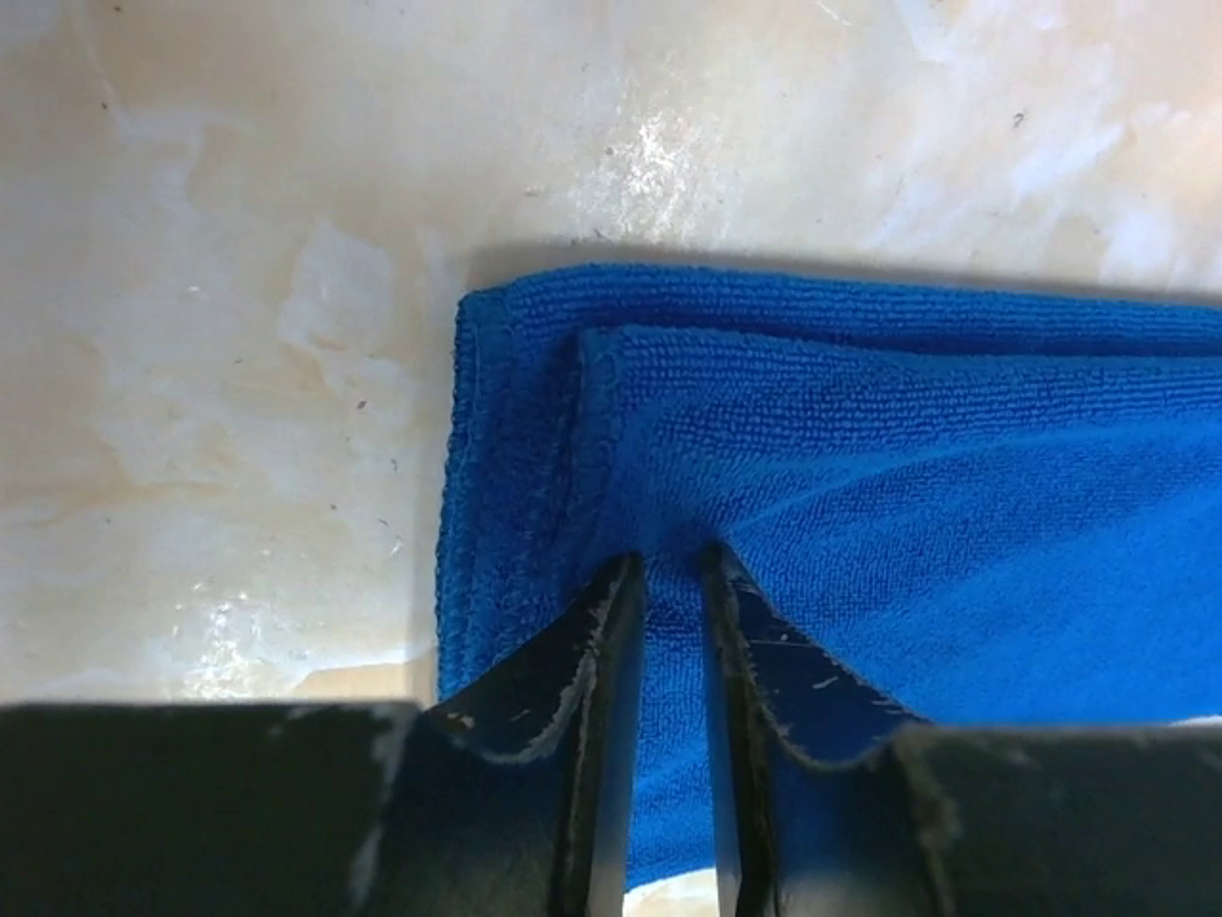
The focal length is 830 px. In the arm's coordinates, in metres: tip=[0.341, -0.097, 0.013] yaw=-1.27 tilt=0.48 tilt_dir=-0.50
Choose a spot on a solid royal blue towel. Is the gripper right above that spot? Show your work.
Solid royal blue towel: at (1095, 507)
Spot straight below the gripper: (666, 565)
Gap right in the picture ≈ 0.106 m
Gap up in the picture ≈ -0.013 m (measured in the arm's xy plane; from this camera angle, the point appears above the landing spot)
Picture right, in the arm's axes = (cos(yaw), sin(yaw)) = (cos(-1.27), sin(-1.27)) = (0.296, -0.955)
Picture up, in the arm's axes = (-sin(yaw), cos(yaw)) = (0.955, 0.296)
Move = gap right × picture right + gap up × picture up = 0.106 × (0.296, -0.955) + (-0.013) × (0.955, 0.296) = (0.019, -0.105) m
Target = tip + move = (0.341, -0.097) + (0.019, -0.105) = (0.360, -0.202) m
Length of the move = √(0.019² + (-0.105)²) = 0.107 m
Lined up (within 0.02 m)? 0.107 ≥ 0.02, so no
